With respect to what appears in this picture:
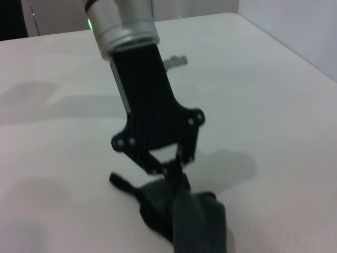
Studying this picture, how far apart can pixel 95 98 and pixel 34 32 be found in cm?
129.0

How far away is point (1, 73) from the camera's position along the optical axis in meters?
0.569

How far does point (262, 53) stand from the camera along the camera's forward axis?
0.649 meters

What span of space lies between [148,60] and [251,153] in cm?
21.4

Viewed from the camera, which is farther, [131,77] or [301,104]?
[301,104]

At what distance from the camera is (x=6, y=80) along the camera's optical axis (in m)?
0.554

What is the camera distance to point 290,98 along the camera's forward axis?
52.7 centimetres

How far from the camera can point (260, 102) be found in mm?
518

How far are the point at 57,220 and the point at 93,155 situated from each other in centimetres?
10.1

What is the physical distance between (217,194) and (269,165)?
0.279ft

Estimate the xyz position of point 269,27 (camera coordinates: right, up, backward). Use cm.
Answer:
(21.4, 21.9, -70.8)

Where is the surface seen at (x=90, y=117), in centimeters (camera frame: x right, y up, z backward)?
(-12.3, 1.5, -48.0)

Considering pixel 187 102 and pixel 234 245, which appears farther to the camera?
pixel 187 102

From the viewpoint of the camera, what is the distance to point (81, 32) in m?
0.718

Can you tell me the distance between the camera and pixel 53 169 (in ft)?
1.305

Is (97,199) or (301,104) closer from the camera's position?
(97,199)

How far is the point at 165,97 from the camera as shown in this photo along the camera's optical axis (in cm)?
28.0
